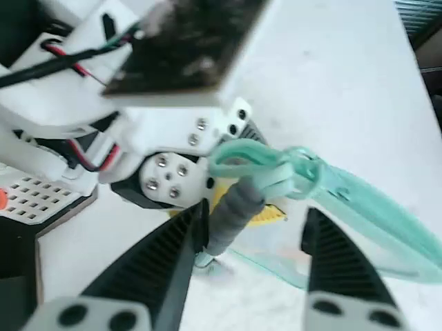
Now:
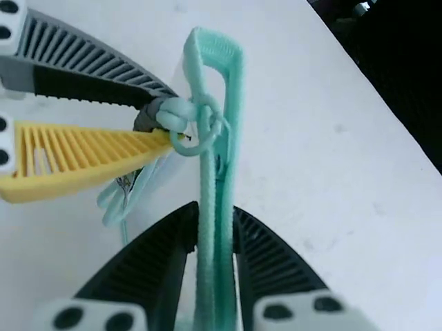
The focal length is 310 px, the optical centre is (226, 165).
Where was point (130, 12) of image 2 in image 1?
[243, 74]
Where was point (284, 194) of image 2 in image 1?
hidden
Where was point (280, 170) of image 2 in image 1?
hidden
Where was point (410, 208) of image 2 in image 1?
[420, 316]
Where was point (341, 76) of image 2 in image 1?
[393, 179]
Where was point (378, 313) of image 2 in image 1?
out of view
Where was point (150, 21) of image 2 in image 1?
[256, 85]
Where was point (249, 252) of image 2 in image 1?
on the gripper
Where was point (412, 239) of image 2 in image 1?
out of view
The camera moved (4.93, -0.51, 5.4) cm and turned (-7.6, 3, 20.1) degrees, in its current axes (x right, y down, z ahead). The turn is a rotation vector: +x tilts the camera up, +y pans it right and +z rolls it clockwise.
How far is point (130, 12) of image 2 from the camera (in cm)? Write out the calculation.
Same point in image 1: (243, 74)
Lens distortion: small
Without the rotation = (243, 74) rotated by (7.6, -3, -20.1) degrees = (186, 30)
Disparity in x = 186 - 130 = 56 px
Pixels from centre = 186 - 226 = -40 px
Depth = (focal length × move right - pixels from centre × move ahead) / disparity = (310 × 4.93 - (-40) × 5.4) / 56 = (1528.3 - (-216)) / 56 = 1744.3 / 56 = 31.1 cm
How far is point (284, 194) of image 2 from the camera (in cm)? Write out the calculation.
Same point in image 1: hidden, so can't triangulate
Depth ≈ 32.2 cm
